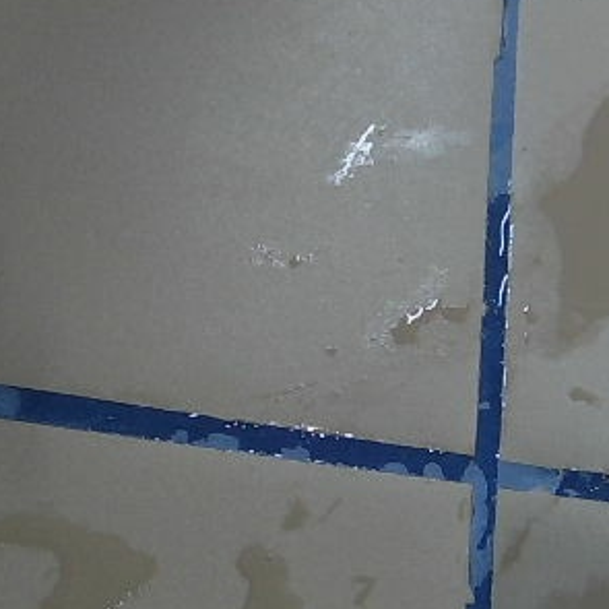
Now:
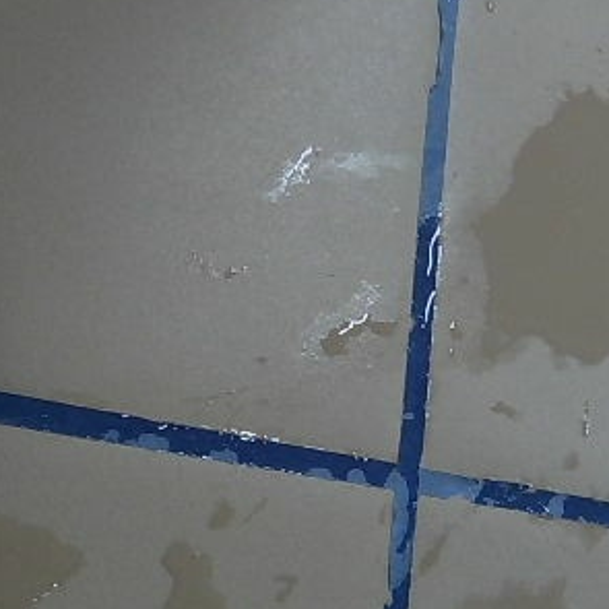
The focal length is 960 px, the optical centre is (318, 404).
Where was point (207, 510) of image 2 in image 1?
[280, 511]
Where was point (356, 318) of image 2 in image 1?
[426, 305]
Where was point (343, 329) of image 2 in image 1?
[413, 316]
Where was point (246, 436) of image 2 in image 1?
[317, 432]
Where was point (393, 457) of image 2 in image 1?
[469, 449]
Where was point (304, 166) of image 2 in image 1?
[367, 146]
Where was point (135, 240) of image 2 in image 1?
[196, 230]
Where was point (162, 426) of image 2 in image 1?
[230, 424]
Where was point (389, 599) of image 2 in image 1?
[470, 598]
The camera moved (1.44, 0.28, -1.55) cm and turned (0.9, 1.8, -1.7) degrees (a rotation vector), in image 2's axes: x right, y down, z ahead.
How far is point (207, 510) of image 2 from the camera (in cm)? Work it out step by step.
Same point in image 1: (280, 511)
Lens distortion: small
With the camera's turn undone = (280, 511) rotated by (-0.9, -1.8, 1.7) degrees = (246, 525)
Parallax in x = 246 - 207 = 39 px
Pixels from centre = 246 - 318 = -72 px
Depth = (focal length * move right - pixels from centre * move ahead) / parallax = (960 * 1.44 - (-72) * (-1.55)) / 39 = (1382.4 - 111.6) / 39 = 1270.8 / 39 = 32.6 cm
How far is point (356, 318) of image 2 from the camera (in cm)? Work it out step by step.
Same point in image 1: (426, 305)
Lens distortion: small
With the camera's turn undone = (426, 305) rotated by (-0.9, -1.8, 1.7) degrees = (398, 323)
Parallax in x = 398 - 356 = 42 px
Pixels from centre = 398 - 318 = 80 px
Depth = (focal length * move right - pixels from centre * move ahead) / parallax = (960 * 1.44 - 80 * (-1.55)) / 42 = (1382.4 - (-124)) / 42 = 1506.4 / 42 = 35.9 cm
